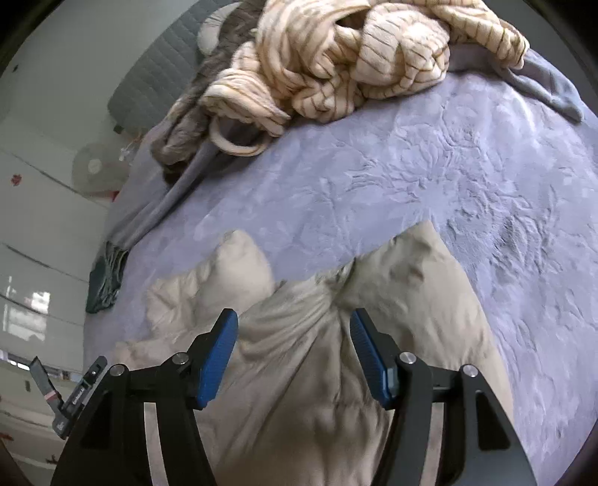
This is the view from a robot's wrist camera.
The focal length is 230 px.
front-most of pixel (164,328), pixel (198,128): pixel (164,328)
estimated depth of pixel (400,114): 23.2 centimetres
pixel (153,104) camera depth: 98.0 centimetres
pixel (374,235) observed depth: 20.8 centimetres
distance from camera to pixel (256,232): 29.4 centimetres
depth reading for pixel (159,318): 28.0 centimetres
